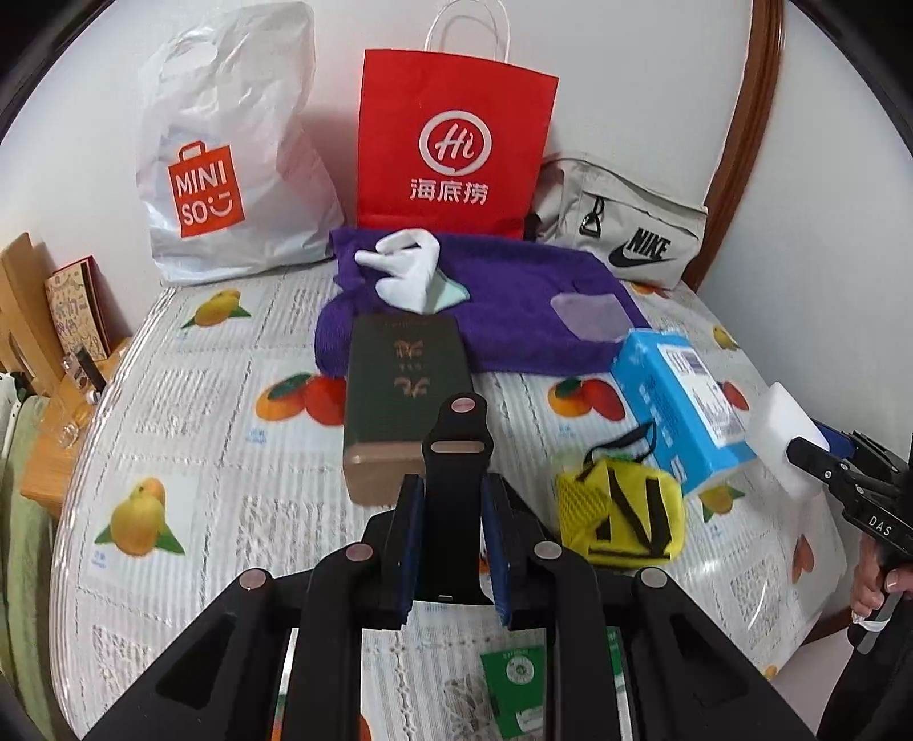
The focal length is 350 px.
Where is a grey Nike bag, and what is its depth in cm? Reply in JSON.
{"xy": [622, 228], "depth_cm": 42.9}
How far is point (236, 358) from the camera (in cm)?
27.7
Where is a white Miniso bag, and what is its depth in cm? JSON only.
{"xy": [229, 160], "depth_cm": 22.4}
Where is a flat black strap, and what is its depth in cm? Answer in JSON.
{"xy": [456, 439], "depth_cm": 13.4}
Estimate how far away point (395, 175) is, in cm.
35.7
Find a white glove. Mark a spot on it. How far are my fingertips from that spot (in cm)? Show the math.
Where the fingertips would meet: pixel (450, 487), depth: about 13.1 cm
White glove: pixel (408, 268), depth: about 34.1 cm
Ahead = object depth - fingertip depth = 34.1 - 13.1 = 21.0 cm
Right of the fingertips: about -4.3 cm
Down from the fingertips: about -16.5 cm
Total distance = sqrt(ahead^2 + right^2 + down^2) = sqrt(21.0^2 + (-4.3)^2 + (-16.5)^2) = 27.1 cm
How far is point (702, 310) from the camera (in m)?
0.518
